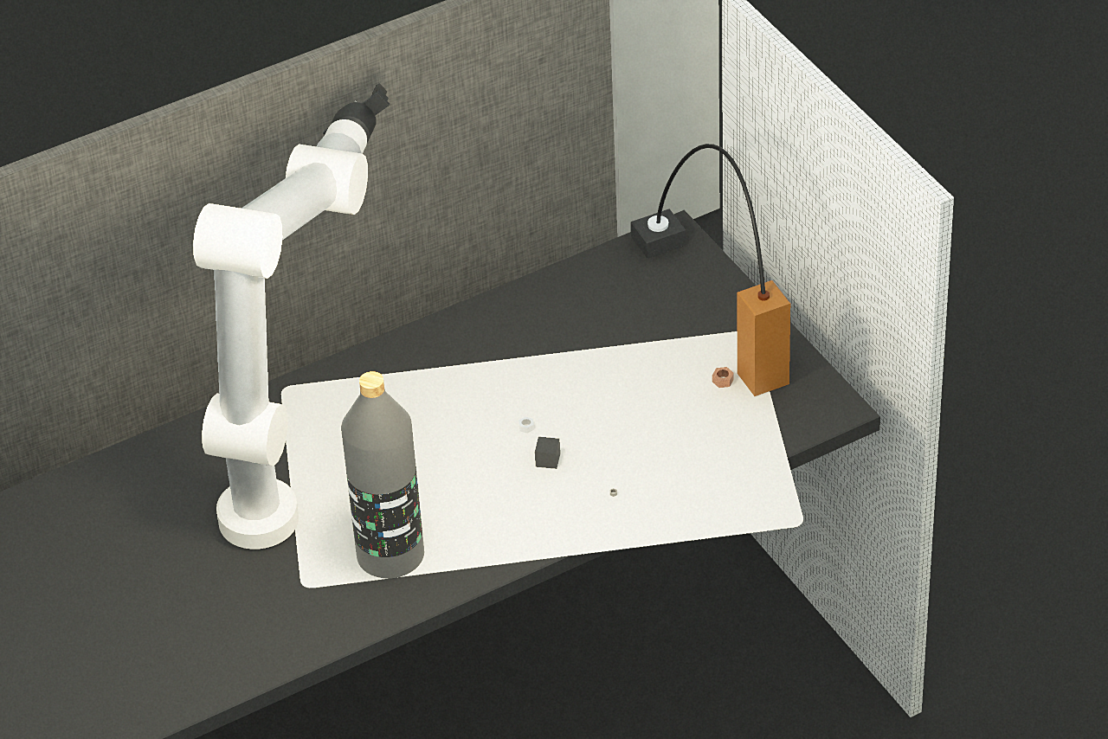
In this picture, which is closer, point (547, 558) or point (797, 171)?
point (547, 558)

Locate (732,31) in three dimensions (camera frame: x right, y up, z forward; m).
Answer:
(0.247, 0.466, 4.360)

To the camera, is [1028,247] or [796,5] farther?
[796,5]

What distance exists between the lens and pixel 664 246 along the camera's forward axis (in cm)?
447.6

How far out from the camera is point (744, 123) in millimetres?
4437

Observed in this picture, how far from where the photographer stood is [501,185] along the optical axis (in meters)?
4.65

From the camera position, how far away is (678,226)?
14.693 ft

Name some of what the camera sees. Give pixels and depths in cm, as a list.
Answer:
- block (547,453): 416.5 cm
- nut (723,374): 429.4 cm

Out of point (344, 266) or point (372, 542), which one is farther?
point (344, 266)

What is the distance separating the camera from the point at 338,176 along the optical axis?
4069 mm

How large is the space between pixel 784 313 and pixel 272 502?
2.363 ft

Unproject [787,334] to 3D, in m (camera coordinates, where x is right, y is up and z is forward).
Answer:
(0.311, 0.047, 4.214)

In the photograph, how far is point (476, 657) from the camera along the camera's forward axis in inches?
189.99

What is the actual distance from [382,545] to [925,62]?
85.94 inches

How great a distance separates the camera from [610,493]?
414.1 cm

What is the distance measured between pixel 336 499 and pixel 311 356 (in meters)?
0.54

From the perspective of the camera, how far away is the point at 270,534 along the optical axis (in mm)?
4081

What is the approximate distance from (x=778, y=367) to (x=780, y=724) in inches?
27.66
